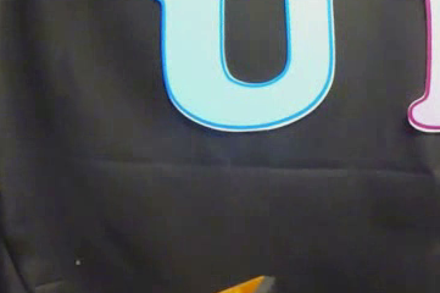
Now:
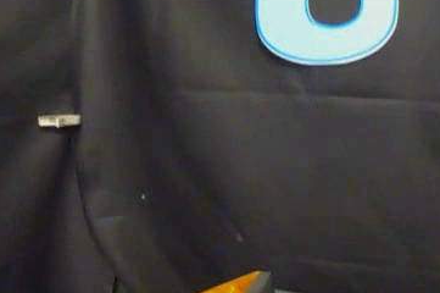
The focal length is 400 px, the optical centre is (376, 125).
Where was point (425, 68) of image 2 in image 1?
[371, 132]
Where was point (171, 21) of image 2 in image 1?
[74, 76]
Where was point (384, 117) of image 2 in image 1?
[325, 189]
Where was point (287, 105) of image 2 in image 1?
[210, 177]
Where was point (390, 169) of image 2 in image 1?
[337, 246]
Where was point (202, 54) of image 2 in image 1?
[110, 116]
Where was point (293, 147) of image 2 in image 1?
[223, 224]
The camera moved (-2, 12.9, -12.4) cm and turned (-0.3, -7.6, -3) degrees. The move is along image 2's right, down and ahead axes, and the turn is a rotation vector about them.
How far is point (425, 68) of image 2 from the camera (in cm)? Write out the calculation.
Match in image 1: (371, 132)
Lens distortion: too large to triangulate
Depth by eye ≈ 73.8 cm
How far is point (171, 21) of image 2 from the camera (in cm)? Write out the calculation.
Match in image 1: (74, 76)
Lens distortion: too large to triangulate
Depth by eye ≈ 77.9 cm
